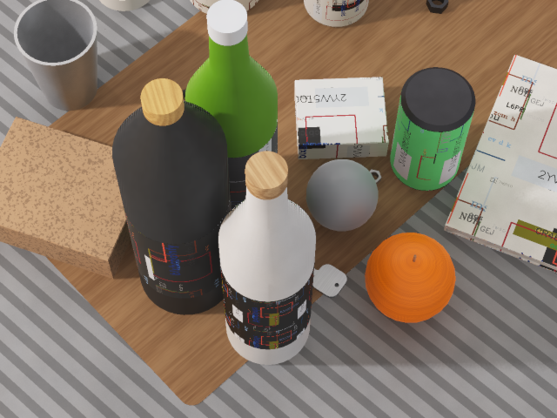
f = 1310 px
Q1. Which one is closer to the lens, the key at 329,280 or the bottle at 174,197, in this image?
A1. the bottle

Q2. Which one is closer to the lens, the spot at pixel 237,64 or the box at 61,198, in this image?
A2. the spot at pixel 237,64

Q3. Depth of the cup at 57,43 from the viewer?
A3. 127.3 centimetres

Q4. Now find how far the box at 61,198 is from the bottle at 174,197.
A4. 24.7 centimetres

